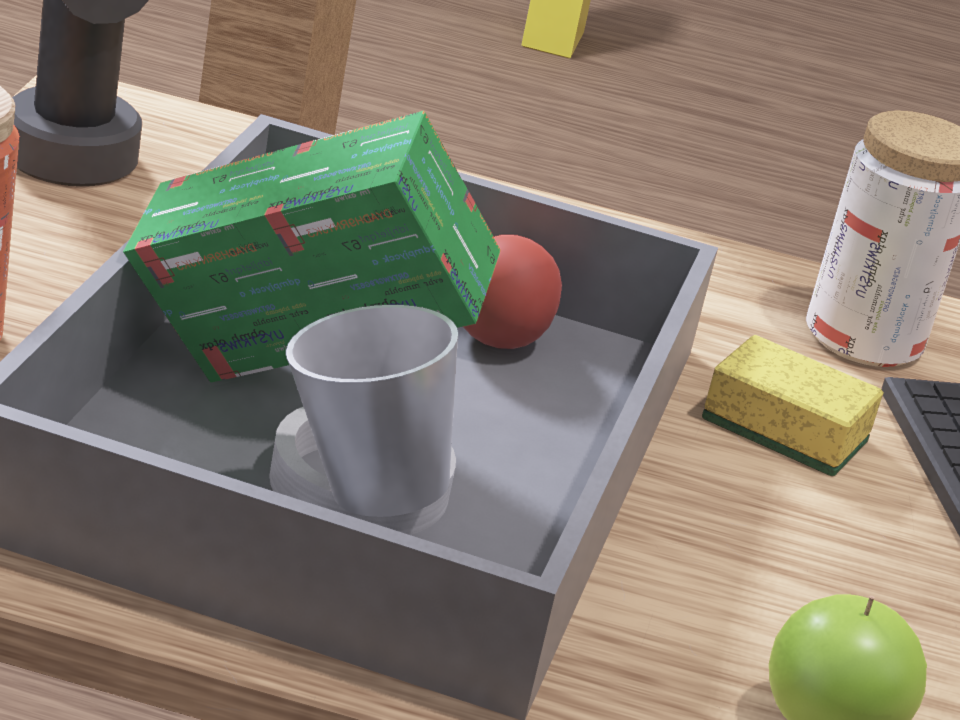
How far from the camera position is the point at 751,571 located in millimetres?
1189

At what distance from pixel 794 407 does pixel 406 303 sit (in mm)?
252

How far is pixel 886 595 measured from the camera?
3.911 feet

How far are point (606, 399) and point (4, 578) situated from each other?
39.9 centimetres

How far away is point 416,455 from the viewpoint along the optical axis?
1090 millimetres

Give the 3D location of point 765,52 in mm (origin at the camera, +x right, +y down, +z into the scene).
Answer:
(542, -584, 4209)

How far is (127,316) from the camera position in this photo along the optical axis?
1.232 metres

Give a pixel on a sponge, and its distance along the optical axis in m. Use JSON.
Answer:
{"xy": [792, 404], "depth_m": 1.283}

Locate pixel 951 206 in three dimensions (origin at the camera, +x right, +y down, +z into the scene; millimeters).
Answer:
(289, -94, 1357)

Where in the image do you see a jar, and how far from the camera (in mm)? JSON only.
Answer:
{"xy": [890, 241], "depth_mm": 1367}

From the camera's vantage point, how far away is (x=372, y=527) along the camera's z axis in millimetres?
1028

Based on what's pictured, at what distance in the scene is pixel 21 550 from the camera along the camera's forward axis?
1.086m

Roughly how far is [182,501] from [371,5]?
3.094m

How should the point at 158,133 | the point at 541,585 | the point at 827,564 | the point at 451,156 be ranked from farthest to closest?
the point at 451,156 > the point at 158,133 > the point at 827,564 > the point at 541,585

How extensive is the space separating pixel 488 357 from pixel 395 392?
271 mm

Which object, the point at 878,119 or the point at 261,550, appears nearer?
the point at 261,550

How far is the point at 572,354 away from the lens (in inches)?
53.24

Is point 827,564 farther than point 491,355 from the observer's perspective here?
No

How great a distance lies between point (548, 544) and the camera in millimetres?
1171
